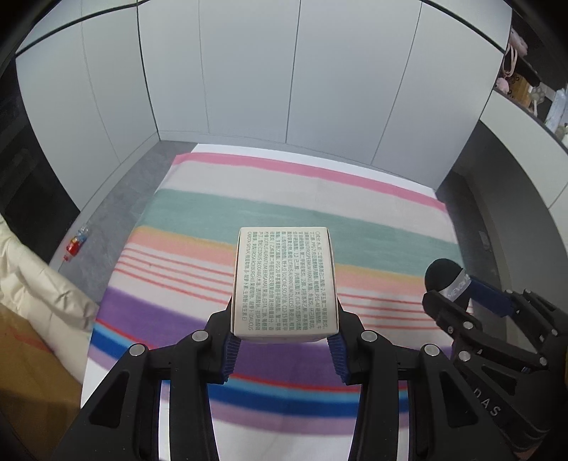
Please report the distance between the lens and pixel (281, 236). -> 9.9 centimetres.
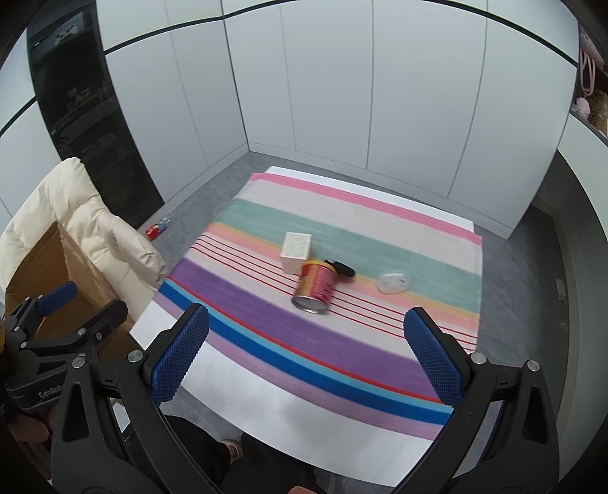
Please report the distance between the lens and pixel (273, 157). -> 154.3 centimetres.
